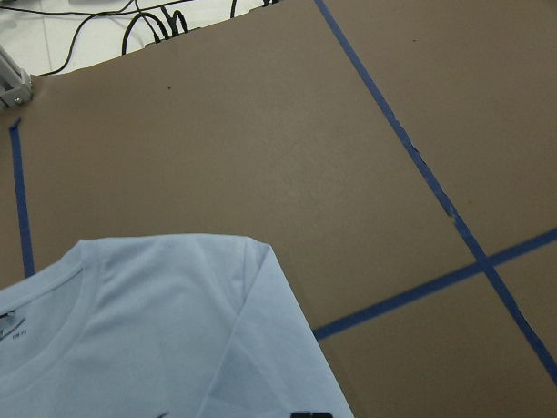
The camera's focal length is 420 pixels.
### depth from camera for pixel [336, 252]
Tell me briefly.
391 mm from the camera.

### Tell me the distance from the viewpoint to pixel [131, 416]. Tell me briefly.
Roughly 342 mm from the viewpoint.

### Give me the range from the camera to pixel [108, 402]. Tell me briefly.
Close to 348 mm.

